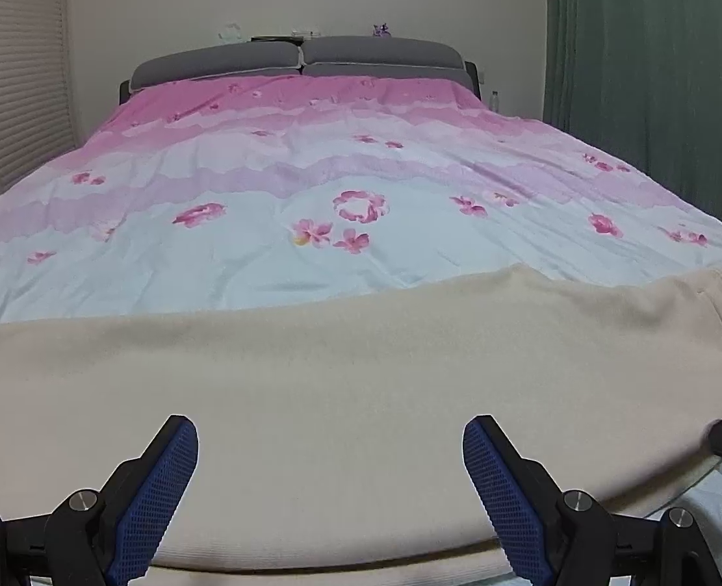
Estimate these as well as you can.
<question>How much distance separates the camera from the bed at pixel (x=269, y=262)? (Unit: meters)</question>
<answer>It's 0.401 meters away.</answer>
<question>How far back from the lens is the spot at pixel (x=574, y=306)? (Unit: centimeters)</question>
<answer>The spot at pixel (x=574, y=306) sits about 33.5 centimeters away.</answer>
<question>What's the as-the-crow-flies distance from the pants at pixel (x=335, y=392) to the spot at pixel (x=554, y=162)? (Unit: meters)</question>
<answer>It comes to 0.703 meters.</answer>
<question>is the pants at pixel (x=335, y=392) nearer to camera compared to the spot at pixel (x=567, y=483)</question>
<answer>No.</answer>
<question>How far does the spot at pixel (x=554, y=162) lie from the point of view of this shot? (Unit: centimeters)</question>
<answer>Depth: 71.8 centimeters.</answer>
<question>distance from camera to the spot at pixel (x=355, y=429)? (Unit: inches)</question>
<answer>8.9 inches or so.</answer>
